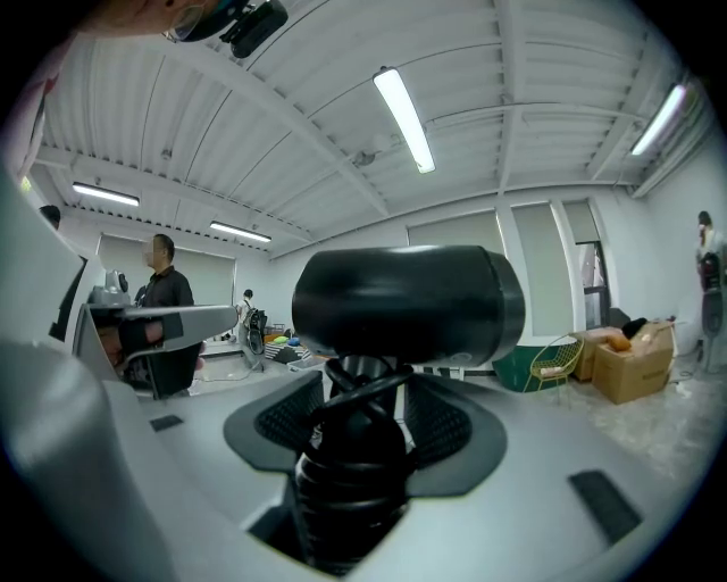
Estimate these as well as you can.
the spot at pixel <237, 269> vs the spot at pixel <385, 180> nearer camera ... the spot at pixel <385, 180>
the spot at pixel <224, 260> vs the spot at pixel <367, 217> nearer camera ... the spot at pixel <367, 217>
3D dist the spot at pixel <237, 269> to the spot at pixel <367, 217> ... 11.3 ft
